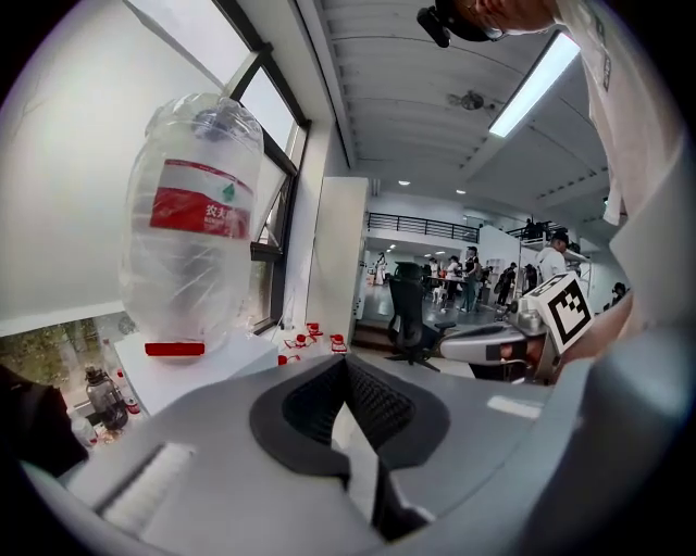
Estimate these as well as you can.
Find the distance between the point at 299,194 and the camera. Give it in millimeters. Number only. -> 1432
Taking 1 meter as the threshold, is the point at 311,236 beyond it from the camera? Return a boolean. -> true
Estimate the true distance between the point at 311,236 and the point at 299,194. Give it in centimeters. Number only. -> 43.3
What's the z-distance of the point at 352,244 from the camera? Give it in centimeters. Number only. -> 136.4
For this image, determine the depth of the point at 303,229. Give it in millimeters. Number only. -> 1435
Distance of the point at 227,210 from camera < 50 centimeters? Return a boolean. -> true
